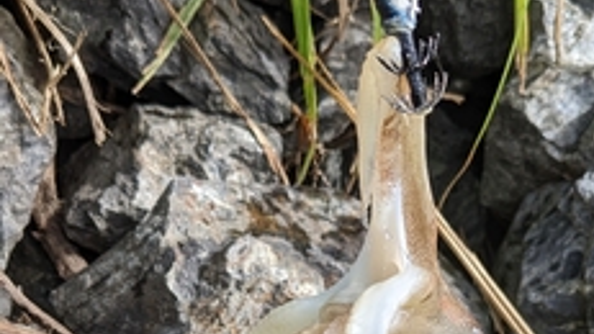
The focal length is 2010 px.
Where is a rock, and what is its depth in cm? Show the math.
Location: (207, 273)
Edge pixels: (78, 332), (358, 206)
Size in pixels = sqrt((358 - 78)^2 + (332 - 206)^2) = 307 px
Actual size: about 10.0 cm
Distance = focal length * actual size / size in pixels = 2010 * 10.0 / 307 = 65.5 cm
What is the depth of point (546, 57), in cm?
72.5
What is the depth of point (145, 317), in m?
0.654
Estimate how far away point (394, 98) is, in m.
0.509
